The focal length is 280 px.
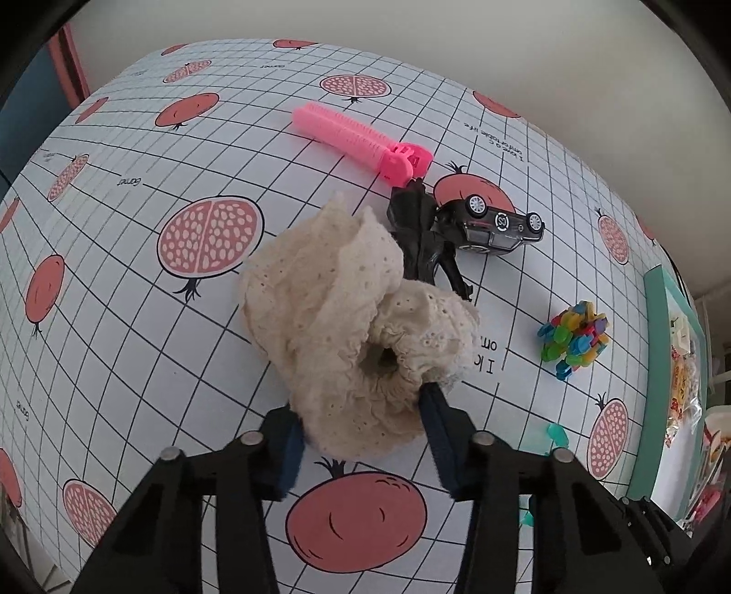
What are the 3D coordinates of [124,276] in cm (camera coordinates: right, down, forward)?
(-14.1, -1.8, 11.9)

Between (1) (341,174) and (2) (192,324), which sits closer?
(2) (192,324)

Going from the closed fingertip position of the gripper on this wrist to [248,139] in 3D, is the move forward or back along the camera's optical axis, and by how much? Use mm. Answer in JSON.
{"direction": "forward", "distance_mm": 34}

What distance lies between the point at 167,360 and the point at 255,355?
4.8 centimetres

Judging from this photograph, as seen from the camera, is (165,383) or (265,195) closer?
(165,383)

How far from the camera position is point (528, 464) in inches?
2.51

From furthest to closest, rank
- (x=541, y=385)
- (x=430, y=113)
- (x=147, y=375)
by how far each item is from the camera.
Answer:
(x=430, y=113) → (x=541, y=385) → (x=147, y=375)

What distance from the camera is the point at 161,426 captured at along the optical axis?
0.328 feet

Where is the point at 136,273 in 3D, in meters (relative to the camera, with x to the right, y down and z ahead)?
(-0.131, -0.019, 0.121)

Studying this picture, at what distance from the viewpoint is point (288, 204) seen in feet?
0.510

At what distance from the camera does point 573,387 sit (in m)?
0.138

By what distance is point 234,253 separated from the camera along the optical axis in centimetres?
13.8

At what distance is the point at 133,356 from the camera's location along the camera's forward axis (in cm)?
10.6

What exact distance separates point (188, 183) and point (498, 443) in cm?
21.2

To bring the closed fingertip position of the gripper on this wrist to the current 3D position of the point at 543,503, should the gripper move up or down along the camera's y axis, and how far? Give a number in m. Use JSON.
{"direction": "down", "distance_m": 0.020}

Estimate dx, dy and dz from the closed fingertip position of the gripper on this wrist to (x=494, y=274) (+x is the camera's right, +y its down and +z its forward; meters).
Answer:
(0.078, -0.054, 0.024)

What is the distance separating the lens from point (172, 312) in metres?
0.121

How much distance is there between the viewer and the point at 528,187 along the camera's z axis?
0.181m

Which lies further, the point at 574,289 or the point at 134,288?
the point at 574,289

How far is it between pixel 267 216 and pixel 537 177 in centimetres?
21.7

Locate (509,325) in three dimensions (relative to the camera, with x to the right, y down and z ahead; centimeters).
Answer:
(8.3, 1.1, 14.5)

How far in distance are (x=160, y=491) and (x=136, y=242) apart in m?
0.145

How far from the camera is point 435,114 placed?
19.7 cm

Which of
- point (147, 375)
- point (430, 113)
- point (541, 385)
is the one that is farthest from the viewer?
point (430, 113)

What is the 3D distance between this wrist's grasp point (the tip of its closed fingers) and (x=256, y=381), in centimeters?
5.1

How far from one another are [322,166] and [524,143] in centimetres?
19.5

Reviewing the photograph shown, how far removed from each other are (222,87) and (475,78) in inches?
11.55
